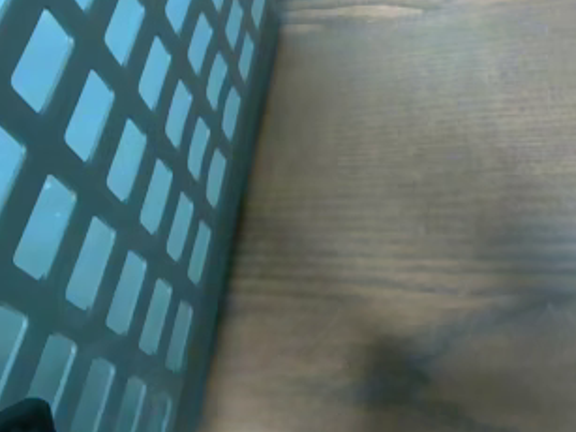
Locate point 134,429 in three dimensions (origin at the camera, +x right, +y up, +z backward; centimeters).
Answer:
(-5.0, -7.0, -20.4)

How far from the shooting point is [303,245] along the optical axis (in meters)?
0.29

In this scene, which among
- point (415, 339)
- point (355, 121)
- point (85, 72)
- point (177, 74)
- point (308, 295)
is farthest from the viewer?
point (355, 121)

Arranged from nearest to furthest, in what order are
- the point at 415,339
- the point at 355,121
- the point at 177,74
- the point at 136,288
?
the point at 136,288 → the point at 177,74 → the point at 415,339 → the point at 355,121

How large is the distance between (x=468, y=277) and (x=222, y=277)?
0.11 metres

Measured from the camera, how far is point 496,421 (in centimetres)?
23.1

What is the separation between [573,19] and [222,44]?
7.42 inches

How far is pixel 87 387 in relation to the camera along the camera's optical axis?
0.18 metres

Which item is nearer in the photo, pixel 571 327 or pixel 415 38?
pixel 571 327

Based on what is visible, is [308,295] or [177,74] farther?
[308,295]

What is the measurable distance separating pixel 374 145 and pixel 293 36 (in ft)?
0.33

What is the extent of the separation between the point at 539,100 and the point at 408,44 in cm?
8.2

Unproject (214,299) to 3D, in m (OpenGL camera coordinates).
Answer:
(-0.032, -0.037, -0.275)

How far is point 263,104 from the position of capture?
1.131ft

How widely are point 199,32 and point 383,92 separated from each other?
0.12 metres

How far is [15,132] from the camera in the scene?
0.483 ft

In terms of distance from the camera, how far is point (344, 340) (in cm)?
26.6

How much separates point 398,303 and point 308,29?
18.5 centimetres

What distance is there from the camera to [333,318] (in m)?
0.27

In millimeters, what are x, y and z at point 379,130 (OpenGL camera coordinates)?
(48, 44, -314)

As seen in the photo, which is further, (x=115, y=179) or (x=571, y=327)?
(x=571, y=327)

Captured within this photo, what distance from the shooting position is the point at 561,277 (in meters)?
0.25

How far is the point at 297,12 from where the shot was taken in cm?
37.7
